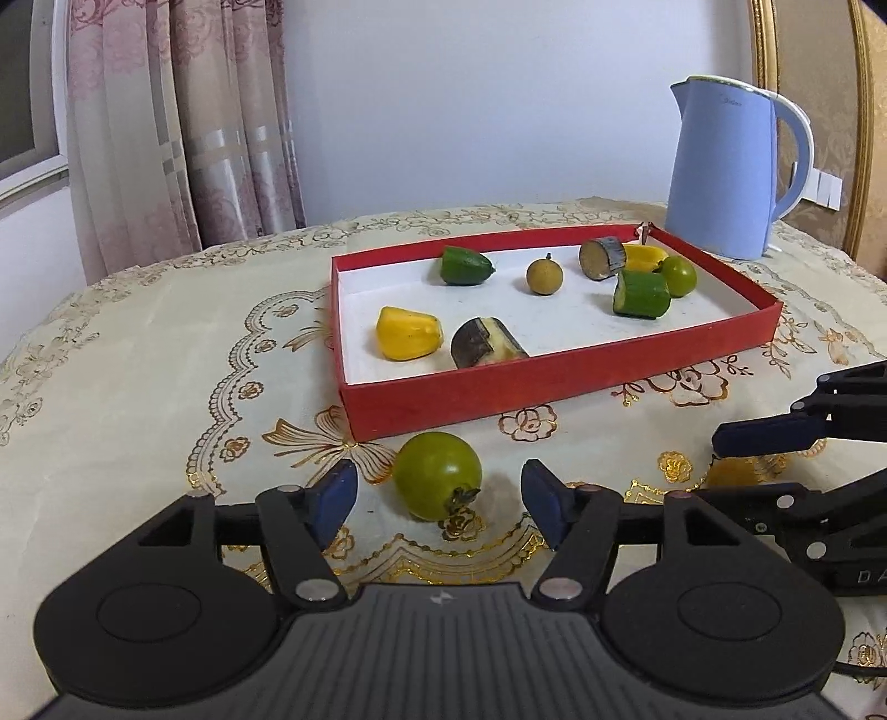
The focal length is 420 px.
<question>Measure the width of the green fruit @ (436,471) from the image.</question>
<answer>About 3.2 cm, judging by the image.</answer>
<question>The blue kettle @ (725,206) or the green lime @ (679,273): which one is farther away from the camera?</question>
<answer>The blue kettle, it's more distant.</answer>
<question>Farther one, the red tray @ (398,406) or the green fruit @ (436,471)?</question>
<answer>I'd go with the red tray.</answer>
